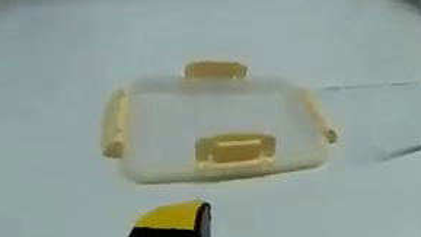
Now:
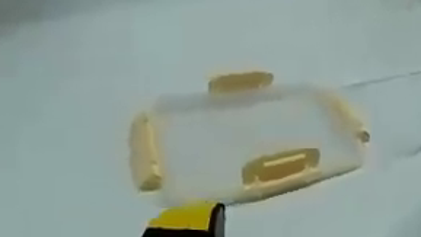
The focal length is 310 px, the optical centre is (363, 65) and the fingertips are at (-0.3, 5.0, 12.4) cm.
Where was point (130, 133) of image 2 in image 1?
[106, 107]
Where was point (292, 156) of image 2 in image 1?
[247, 140]
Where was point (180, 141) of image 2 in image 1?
[148, 117]
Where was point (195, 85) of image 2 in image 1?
[174, 69]
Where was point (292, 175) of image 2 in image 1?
[247, 160]
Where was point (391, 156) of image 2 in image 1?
[359, 158]
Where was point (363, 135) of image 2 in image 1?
[329, 134]
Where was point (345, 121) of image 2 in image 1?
[314, 119]
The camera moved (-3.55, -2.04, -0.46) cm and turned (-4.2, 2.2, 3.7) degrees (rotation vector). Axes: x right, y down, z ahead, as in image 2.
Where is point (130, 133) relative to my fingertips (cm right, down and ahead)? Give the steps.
Match in image 1: (106, 107)
Lens distortion: too large to triangulate
Estimated depth: about 19.2 cm
Right of the camera: about -18.8 cm
Down from the camera: about 5.4 cm
Offset = (right, down, depth) - fingertips = (-18.8, 5.4, 19.2) - (-0.3, 5.0, 12.4) = (-18.5, 0.4, 6.8) cm
Between the fingers? no
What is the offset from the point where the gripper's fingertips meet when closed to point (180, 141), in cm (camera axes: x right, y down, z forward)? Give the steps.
Match in image 1: (148, 117)
Lens distortion: too large to triangulate
Estimated depth: about 21.0 cm
Right of the camera: about -14.6 cm
Down from the camera: about 6.0 cm
Offset = (right, down, depth) - fingertips = (-14.6, 6.0, 21.0) - (-0.3, 5.0, 12.4) = (-14.3, 1.0, 8.6) cm
Between the fingers? no
